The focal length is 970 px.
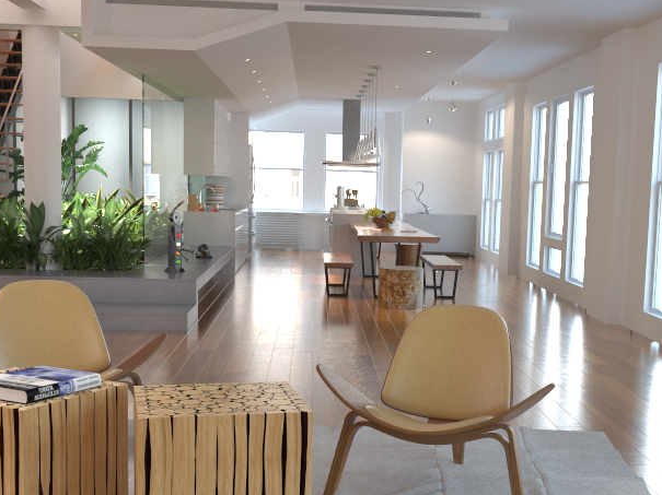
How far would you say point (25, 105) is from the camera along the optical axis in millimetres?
9128

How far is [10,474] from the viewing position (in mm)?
3128

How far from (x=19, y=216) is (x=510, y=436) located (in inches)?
267

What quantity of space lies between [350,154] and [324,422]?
1049cm

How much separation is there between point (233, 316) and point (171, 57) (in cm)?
235

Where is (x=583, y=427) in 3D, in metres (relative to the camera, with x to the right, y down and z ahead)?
(1.34, 0.95, 5.02)

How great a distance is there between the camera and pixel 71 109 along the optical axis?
44.0 feet

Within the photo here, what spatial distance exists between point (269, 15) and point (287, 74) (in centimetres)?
372

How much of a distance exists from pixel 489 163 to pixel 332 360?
33.7ft

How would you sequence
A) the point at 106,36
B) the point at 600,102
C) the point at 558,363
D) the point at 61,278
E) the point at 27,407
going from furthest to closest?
the point at 600,102
the point at 61,278
the point at 106,36
the point at 558,363
the point at 27,407

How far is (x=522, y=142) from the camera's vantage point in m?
13.5

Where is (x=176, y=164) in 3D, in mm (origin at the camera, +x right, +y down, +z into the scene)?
(-1903, -1022, 12264)

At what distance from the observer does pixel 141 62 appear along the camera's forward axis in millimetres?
8959

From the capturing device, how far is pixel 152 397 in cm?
330

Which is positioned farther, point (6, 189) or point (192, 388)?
point (6, 189)

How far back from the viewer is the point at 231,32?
7950 millimetres

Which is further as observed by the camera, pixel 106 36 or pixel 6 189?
pixel 6 189

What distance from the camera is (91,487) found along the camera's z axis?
3.37 m

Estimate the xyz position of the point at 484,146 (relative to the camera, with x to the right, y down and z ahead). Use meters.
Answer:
(2.62, -1.71, 16.53)

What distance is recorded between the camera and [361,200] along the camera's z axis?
1810 centimetres

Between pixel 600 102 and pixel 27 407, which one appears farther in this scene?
pixel 600 102

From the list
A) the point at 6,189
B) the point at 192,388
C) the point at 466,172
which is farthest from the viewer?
the point at 466,172

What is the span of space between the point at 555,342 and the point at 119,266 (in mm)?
4065
